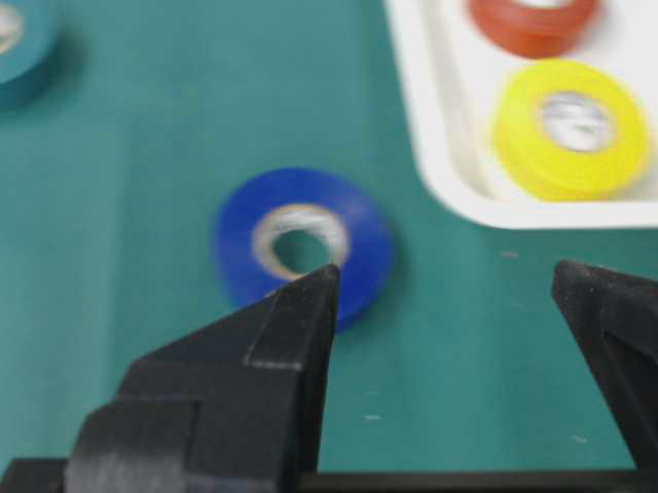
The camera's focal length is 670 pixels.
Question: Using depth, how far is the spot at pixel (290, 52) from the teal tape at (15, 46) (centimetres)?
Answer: 13.4

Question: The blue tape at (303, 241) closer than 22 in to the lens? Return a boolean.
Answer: True

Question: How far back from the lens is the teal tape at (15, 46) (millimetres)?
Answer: 318

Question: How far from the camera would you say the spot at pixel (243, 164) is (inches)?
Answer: 12.6

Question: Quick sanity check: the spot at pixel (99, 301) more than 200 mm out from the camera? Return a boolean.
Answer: True

